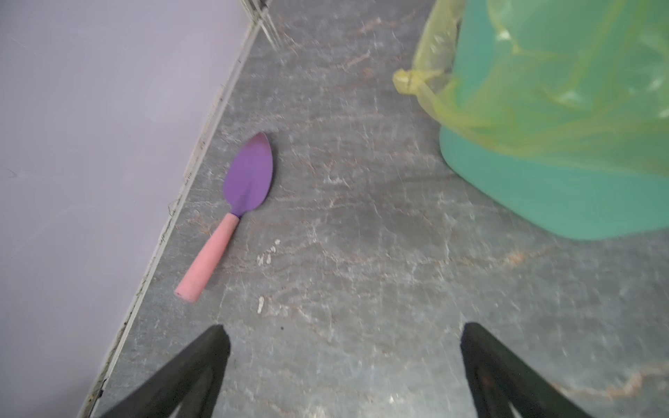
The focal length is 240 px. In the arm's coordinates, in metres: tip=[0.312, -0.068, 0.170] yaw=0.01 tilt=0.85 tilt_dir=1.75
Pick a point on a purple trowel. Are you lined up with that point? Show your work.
Purple trowel: pixel (250, 177)
Where the gripper would land if it went straight down: (365, 318)
Offset right in the image ≈ -0.148 m
Offset up in the image ≈ 0.163 m
Image right, in the arm's axes = (cos(yaw), sin(yaw)) = (cos(0.01), sin(0.01)) = (1.000, 0.010)
Image up, in the arm's axes = (-sin(yaw), cos(yaw)) = (-0.010, 1.000)
Move = offset right × image right + offset up × image up = -0.148 × (1.000, 0.010) + 0.163 × (-0.010, 1.000) = (-0.150, 0.162) m
Target = tip + move = (0.312, -0.068) + (-0.150, 0.162) = (0.162, 0.094) m
Length of the move = √((-0.150)² + 0.162²) = 0.221 m
Lined up (within 0.02 m)? 0.221 ≥ 0.02, so no
